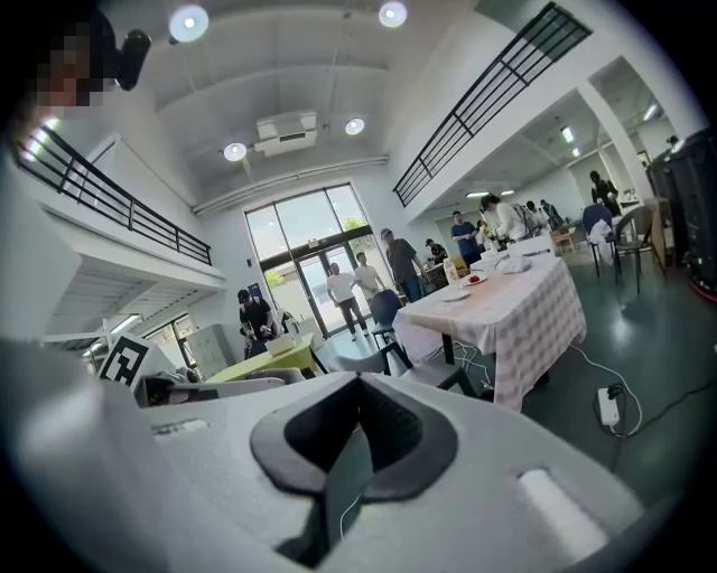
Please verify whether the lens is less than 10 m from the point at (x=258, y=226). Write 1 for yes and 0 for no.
1

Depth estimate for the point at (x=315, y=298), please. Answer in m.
Around 4.48 m.

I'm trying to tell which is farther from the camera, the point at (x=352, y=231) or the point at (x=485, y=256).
The point at (x=352, y=231).

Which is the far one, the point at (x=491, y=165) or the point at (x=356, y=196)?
The point at (x=356, y=196).

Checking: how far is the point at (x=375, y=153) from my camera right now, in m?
Around 4.74 m.

